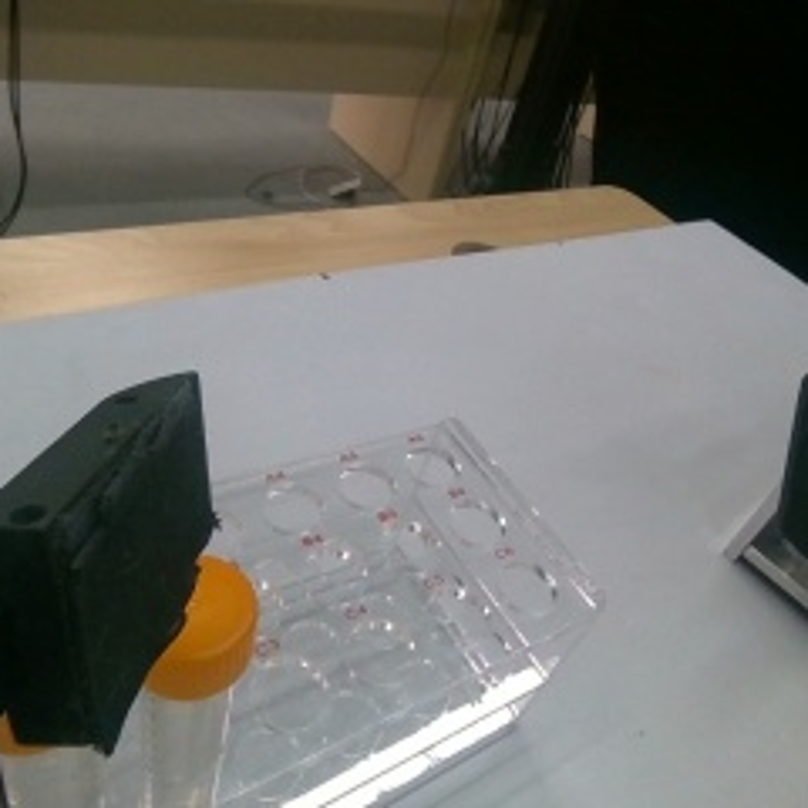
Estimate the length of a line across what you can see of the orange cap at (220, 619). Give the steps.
Physical span: about 2.1 cm
Edge pixels: (185, 699), (241, 573)
Apparent span = sqrt((241 - 185)^2 + (699 - 573)^2) = 138 px
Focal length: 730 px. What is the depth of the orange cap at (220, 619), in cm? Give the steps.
Distance = focal length * physical span / apparent span = 730 * 2.1 / 138 = 11.1 cm
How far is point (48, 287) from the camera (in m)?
0.39
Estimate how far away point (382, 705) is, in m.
0.17
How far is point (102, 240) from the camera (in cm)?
43.3
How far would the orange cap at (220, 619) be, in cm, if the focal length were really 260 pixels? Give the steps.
Distance = focal length * physical span / apparent span = 260 * 2.1 / 138 = 4.0 cm
